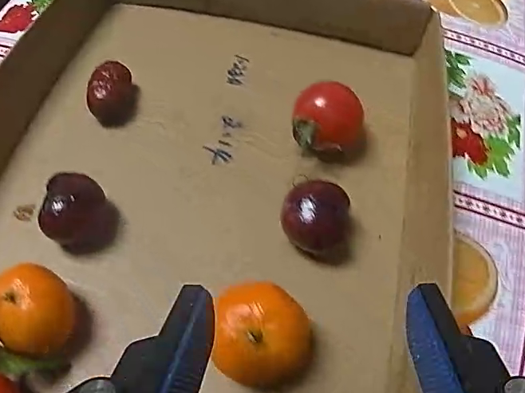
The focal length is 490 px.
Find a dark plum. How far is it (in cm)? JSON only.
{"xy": [315, 214], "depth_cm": 18.8}
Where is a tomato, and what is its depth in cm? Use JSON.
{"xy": [329, 118], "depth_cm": 21.2}
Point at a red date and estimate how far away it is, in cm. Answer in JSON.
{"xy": [111, 89], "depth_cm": 21.9}
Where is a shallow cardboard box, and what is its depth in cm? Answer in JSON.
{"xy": [417, 29], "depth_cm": 26.6}
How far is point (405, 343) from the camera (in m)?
0.178
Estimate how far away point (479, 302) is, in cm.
20.1
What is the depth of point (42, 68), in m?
0.228
